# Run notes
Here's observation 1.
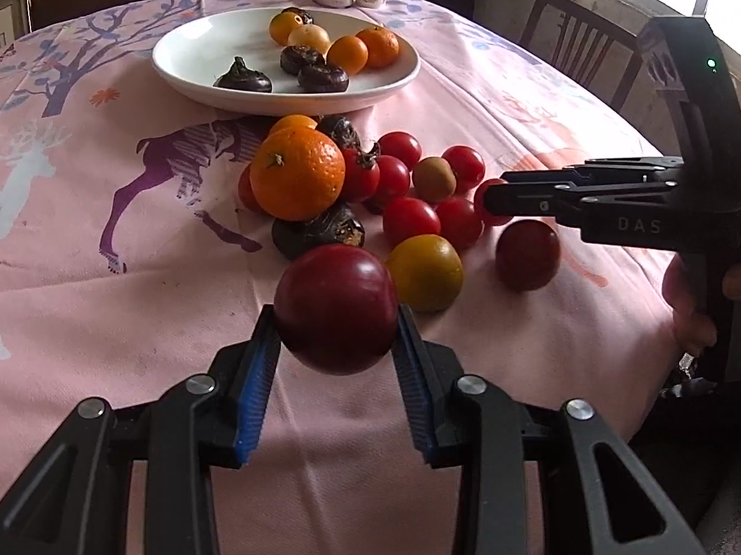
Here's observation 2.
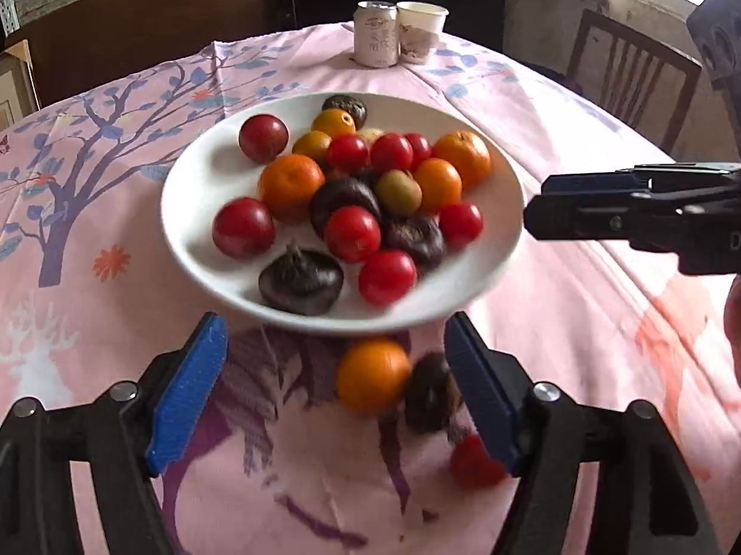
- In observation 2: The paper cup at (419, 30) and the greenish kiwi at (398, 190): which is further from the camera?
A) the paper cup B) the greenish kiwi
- A)
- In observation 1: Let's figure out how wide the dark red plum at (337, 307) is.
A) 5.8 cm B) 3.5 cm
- B)
